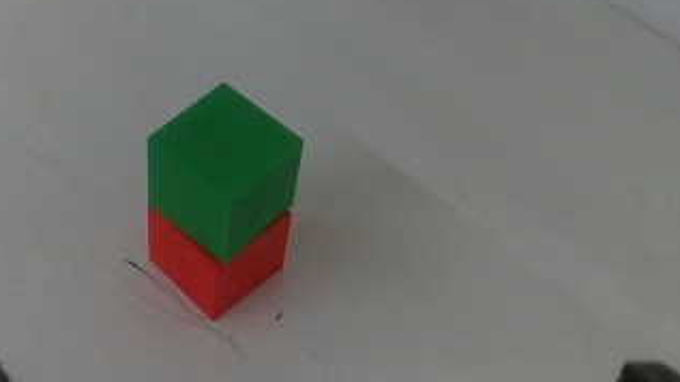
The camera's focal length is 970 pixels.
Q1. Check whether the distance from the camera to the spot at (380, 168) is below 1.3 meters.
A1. Yes.

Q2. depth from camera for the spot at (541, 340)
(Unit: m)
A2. 0.507 meters.

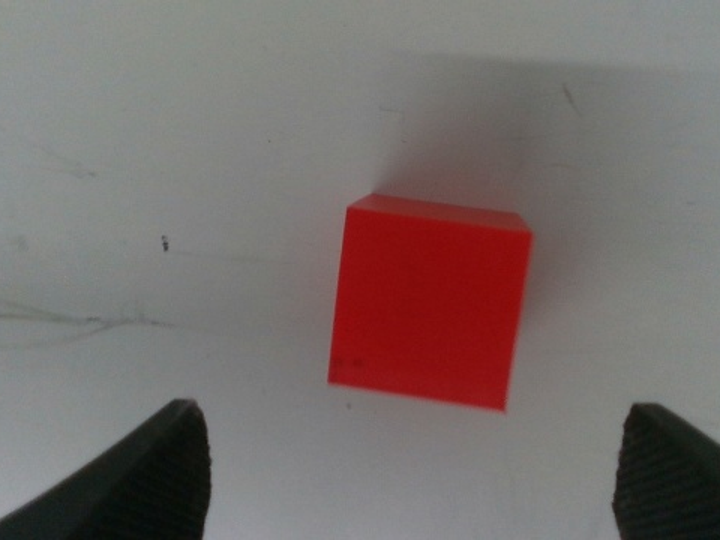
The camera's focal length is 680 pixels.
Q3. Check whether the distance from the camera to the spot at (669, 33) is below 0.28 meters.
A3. Yes.

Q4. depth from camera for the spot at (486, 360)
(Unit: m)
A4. 0.175 meters.

